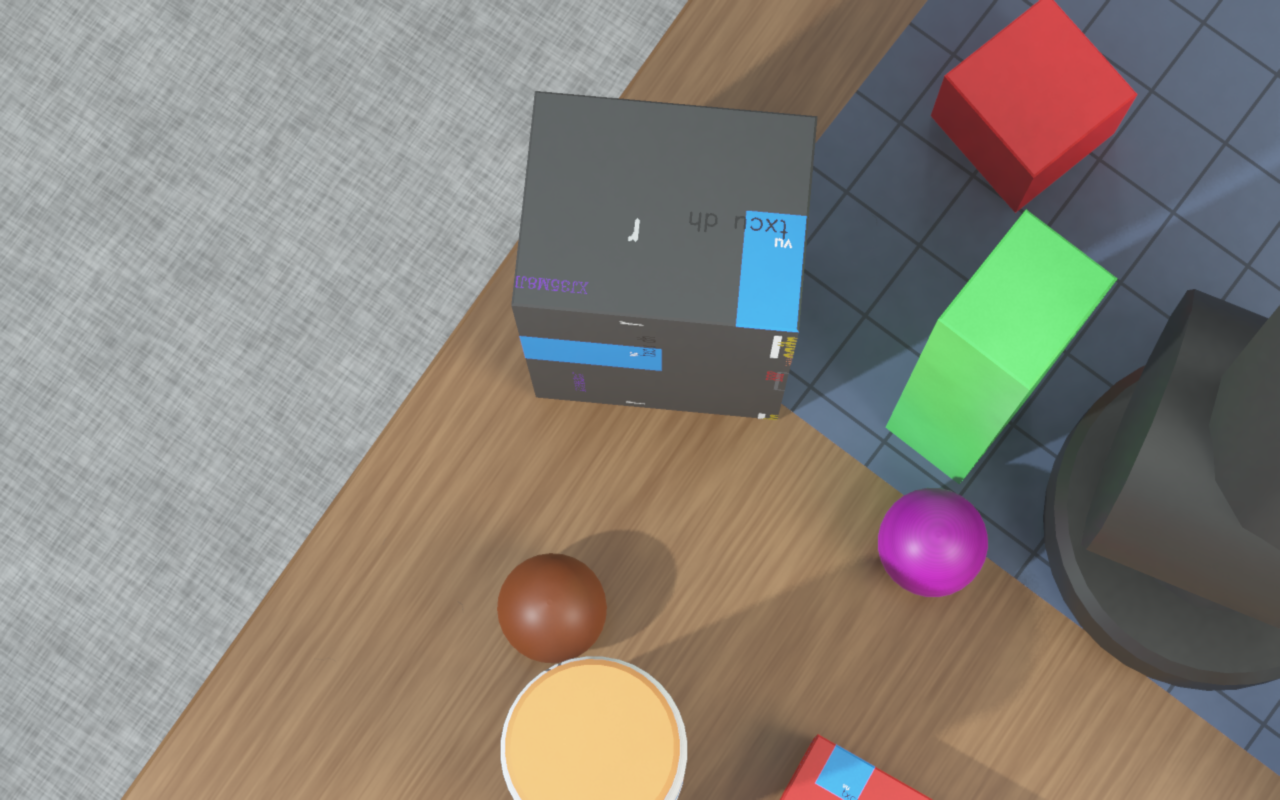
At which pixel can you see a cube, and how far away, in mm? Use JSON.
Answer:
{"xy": [1031, 103], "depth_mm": 907}

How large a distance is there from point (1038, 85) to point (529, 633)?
10.69 inches

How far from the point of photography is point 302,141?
71.04 inches

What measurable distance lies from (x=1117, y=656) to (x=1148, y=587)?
3.5 centimetres

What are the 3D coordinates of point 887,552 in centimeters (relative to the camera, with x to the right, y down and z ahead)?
(8.9, 5.5, 89.8)

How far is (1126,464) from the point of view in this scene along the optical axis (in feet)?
2.604

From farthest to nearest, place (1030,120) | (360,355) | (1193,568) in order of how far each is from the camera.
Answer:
1. (360,355)
2. (1030,120)
3. (1193,568)

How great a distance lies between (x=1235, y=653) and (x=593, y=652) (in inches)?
9.12

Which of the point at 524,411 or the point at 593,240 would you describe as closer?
the point at 593,240

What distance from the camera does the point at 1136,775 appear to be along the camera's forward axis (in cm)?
91.0

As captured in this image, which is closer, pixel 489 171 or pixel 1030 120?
pixel 1030 120

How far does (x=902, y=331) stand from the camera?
3.091 ft

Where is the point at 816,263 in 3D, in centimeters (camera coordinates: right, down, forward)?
(6.7, -5.2, 94.7)

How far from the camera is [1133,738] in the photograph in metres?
0.913

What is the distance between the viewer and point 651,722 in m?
0.795

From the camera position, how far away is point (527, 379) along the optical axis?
94.0 cm

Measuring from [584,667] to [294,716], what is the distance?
165 mm

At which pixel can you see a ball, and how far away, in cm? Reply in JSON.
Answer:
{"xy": [932, 542], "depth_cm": 88.7}

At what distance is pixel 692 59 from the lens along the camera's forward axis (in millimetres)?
964
